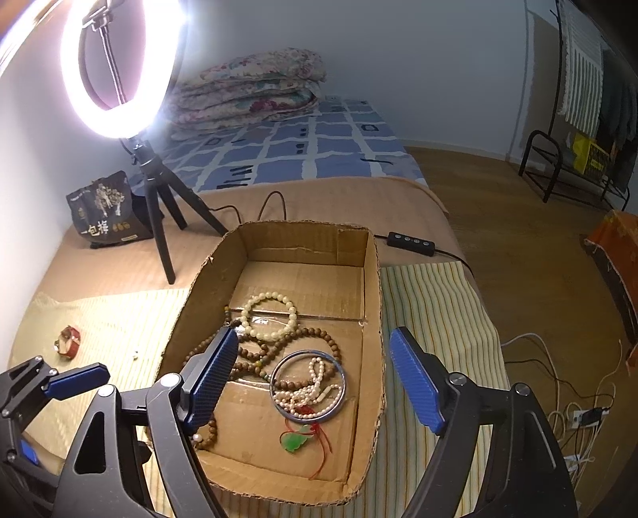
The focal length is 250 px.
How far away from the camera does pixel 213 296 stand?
0.250 meters

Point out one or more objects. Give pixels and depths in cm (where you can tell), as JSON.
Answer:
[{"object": "green pendant", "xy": [295, 440], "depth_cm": 16.6}, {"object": "black tripod", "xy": [155, 211], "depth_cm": 28.1}, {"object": "blue-grey bangle", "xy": [309, 353]}, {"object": "pearl strand", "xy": [311, 387]}, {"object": "open cardboard box", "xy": [375, 299], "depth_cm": 21.3}, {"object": "long wooden bead strand", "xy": [255, 355]}]

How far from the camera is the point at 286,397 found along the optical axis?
0.196 metres

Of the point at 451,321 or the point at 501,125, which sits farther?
the point at 501,125

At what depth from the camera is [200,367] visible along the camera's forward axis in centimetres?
8.1

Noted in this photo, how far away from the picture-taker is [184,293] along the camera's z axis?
0.984 ft

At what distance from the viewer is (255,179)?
52.6cm

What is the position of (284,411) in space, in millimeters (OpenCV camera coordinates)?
(-25, 128, 186)

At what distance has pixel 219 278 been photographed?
26.5cm

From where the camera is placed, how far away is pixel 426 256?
31.3cm

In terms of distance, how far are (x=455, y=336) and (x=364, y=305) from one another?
10.8 cm

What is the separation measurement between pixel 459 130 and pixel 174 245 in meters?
1.719

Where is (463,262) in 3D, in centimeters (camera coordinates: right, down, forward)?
(21.0, -0.4, 30.0)

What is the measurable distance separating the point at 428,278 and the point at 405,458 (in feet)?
0.685

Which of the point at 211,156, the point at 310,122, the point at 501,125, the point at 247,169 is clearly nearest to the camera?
the point at 247,169

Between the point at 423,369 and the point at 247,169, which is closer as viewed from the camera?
the point at 423,369

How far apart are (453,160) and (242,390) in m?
1.599

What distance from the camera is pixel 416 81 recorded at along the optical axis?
1.056 m
